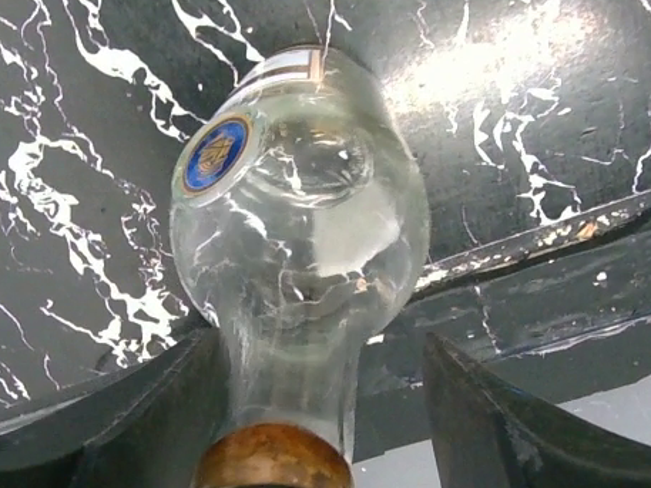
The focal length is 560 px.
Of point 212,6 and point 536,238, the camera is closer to point 212,6.
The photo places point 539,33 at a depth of 284 mm.
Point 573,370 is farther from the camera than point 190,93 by 83 mm.
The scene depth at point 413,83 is 296 mm.
